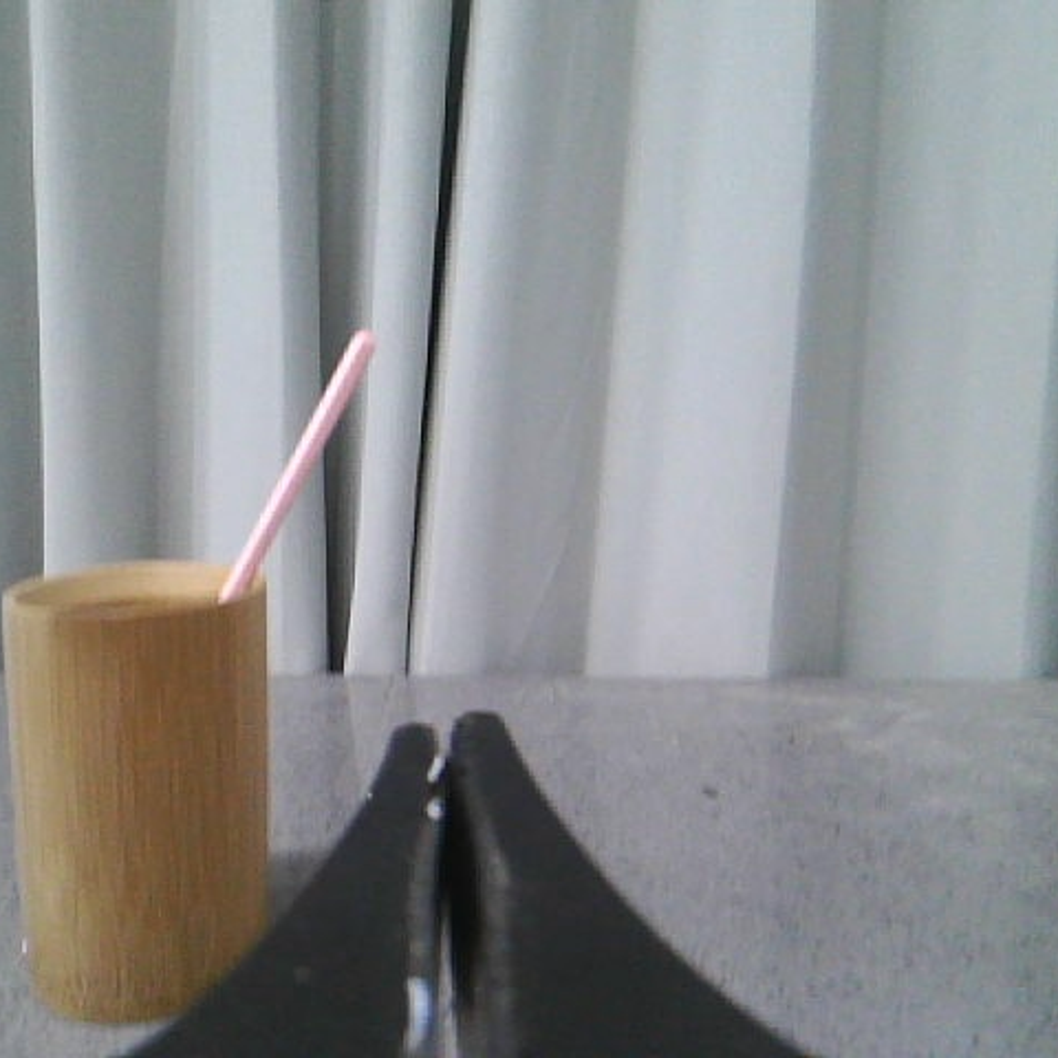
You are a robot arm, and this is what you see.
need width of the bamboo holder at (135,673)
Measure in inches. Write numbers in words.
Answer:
three inches
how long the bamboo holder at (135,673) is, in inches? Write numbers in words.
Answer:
six inches
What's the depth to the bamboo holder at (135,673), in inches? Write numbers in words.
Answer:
thirteen inches
